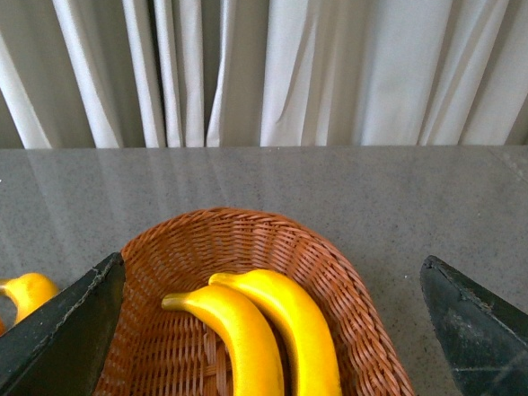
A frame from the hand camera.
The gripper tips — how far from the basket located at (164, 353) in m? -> 0.262 m
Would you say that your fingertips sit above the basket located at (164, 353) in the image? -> yes
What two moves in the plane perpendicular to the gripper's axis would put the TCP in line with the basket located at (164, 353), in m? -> left 0.078 m, down 0.218 m
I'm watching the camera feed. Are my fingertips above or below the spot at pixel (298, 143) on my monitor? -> below
